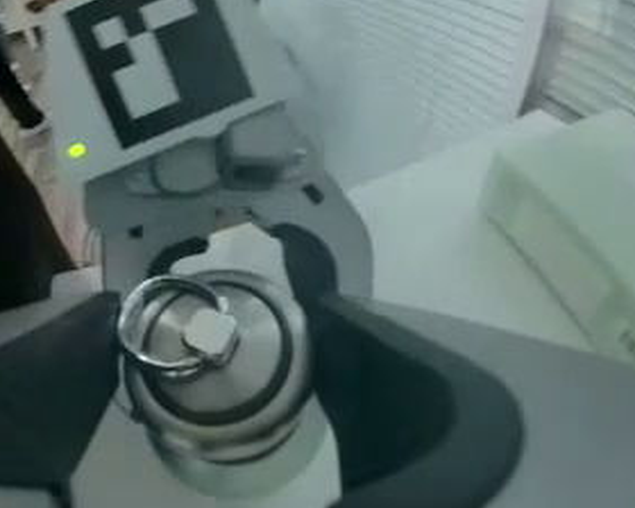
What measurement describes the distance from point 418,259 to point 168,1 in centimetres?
25.0

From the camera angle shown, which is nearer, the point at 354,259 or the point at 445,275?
the point at 354,259

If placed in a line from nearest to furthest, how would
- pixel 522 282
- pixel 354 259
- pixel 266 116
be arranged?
pixel 266 116 → pixel 354 259 → pixel 522 282

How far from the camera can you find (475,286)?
26.8 cm

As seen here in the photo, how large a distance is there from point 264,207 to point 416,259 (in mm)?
171

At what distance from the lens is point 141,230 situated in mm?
134

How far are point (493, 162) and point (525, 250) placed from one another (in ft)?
0.242

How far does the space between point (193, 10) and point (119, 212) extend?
8.7 centimetres

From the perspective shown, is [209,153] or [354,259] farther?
[354,259]

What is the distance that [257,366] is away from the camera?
0.301 feet

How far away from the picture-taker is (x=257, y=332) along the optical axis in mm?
95

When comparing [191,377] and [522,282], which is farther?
[522,282]

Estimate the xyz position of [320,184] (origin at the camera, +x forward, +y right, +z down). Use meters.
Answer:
(0.151, 0.002, -0.030)

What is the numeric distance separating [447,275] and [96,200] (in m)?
0.244

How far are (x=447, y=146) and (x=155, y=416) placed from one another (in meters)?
0.670

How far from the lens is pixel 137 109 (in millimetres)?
90

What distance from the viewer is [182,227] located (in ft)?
0.447

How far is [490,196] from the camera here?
29.1 cm

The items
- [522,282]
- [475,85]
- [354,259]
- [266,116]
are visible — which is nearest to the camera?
[266,116]

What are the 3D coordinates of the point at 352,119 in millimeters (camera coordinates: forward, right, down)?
(873, 105, -345)

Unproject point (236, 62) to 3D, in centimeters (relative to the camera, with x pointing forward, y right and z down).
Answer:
(9.7, -2.4, -6.2)

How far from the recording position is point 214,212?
13.9cm

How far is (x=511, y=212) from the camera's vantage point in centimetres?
27.7
